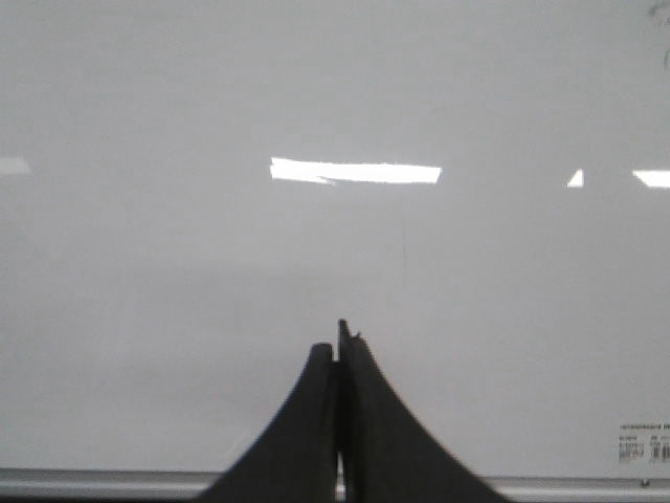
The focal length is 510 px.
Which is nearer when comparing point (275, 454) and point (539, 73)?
point (275, 454)

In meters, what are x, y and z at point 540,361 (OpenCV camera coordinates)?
(0.147, 0.085, 0.364)

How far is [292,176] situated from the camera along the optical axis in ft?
1.144

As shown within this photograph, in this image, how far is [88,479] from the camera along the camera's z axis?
0.355 metres

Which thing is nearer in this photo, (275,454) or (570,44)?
(275,454)

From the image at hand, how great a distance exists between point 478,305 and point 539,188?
0.091 metres

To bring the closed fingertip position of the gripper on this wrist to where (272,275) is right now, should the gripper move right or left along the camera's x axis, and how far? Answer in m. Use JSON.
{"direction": "left", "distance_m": 0.043}

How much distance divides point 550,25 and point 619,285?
184 mm

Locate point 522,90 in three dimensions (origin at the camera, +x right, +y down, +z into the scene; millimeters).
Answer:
(130, -101, 352)

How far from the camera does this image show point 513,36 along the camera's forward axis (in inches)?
13.80

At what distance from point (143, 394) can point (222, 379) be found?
54mm

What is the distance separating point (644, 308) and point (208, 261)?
305 millimetres

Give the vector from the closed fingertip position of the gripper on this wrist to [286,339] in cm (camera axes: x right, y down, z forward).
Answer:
(-3.4, 3.7, 23.9)

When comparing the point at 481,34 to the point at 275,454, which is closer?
the point at 275,454

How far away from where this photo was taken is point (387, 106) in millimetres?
349

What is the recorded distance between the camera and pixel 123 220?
1.138 ft

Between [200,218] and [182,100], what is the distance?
79mm

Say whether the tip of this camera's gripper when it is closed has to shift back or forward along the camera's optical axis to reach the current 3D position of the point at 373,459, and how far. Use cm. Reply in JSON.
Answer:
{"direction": "back", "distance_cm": 4.7}

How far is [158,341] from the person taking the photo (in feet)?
1.157

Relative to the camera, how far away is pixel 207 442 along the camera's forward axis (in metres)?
0.361

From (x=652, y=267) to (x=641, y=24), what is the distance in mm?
167

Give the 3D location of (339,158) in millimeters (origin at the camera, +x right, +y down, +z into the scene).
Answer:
(5, -55, 349)

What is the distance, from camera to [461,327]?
36.1cm

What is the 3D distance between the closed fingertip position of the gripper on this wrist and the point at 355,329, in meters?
0.243

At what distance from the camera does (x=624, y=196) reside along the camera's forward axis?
1.177 feet
